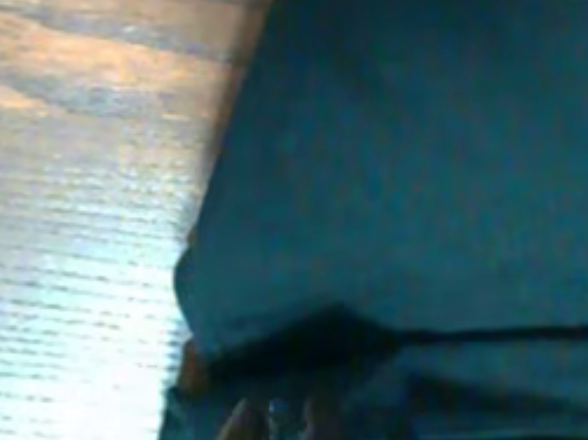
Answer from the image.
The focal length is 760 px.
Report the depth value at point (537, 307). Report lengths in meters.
I'd say 0.202 m.
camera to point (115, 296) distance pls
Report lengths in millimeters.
200 mm from the camera.
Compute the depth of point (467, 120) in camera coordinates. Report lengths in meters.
About 0.193 m.
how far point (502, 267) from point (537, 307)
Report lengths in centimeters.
Just about 1.5 cm.
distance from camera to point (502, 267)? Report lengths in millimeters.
The camera is 200 mm from point (502, 267).
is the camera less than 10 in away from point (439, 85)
yes
